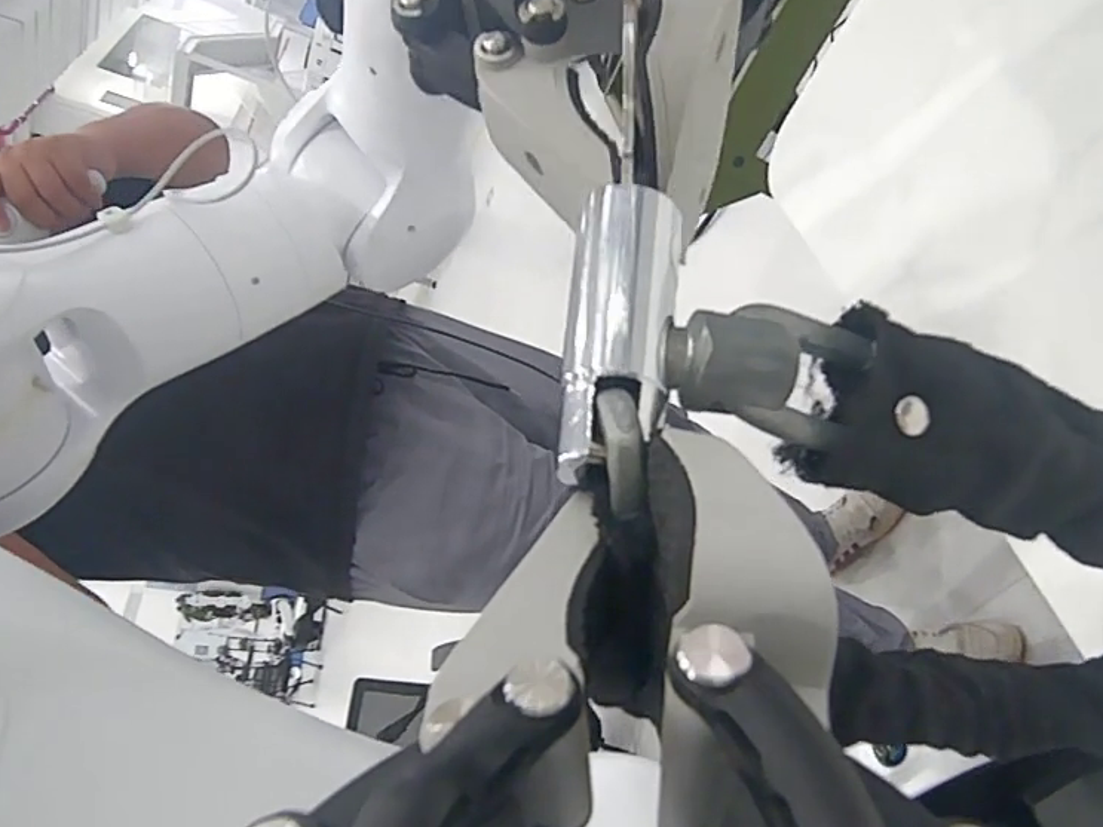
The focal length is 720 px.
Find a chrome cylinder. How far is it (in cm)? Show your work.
Location: (631, 238)
Endpoints: (566, 329), (664, 341)
Size in the image = √((664 - 566)² + (341 - 329)²) = 99 px
Real size ≈ 1.7 cm
Depth = focal length · real size / size in the image = 720 · 1.7 / 99 = 12.4 cm
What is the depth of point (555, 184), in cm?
14.1
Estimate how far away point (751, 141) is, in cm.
68.0
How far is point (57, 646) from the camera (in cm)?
22.6
